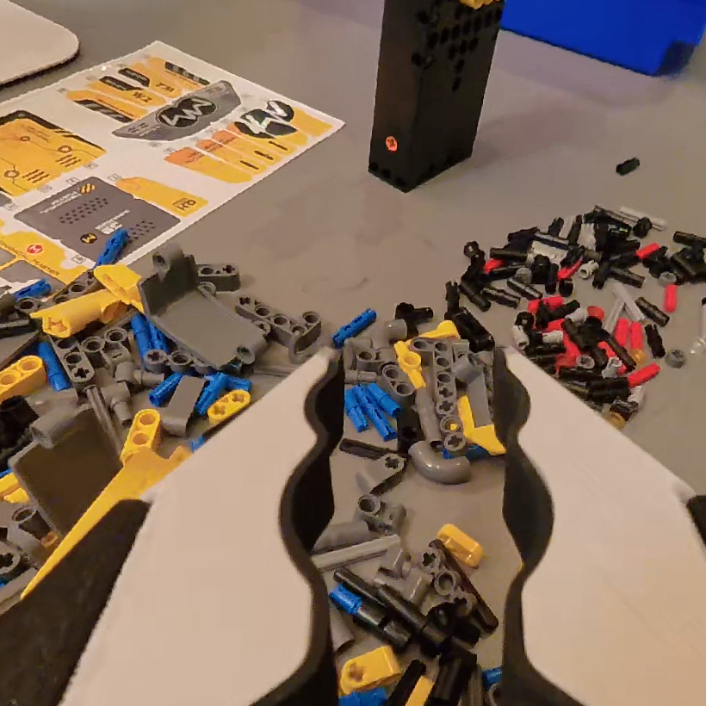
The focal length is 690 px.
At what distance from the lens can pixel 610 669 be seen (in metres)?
0.065

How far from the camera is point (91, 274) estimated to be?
0.894 ft

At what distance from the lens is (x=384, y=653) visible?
0.173 metres

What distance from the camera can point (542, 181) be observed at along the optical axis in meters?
0.362

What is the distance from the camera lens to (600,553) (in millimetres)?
80

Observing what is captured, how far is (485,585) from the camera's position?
0.196m

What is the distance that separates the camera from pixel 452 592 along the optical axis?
0.187 meters

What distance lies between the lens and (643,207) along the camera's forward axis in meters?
0.352
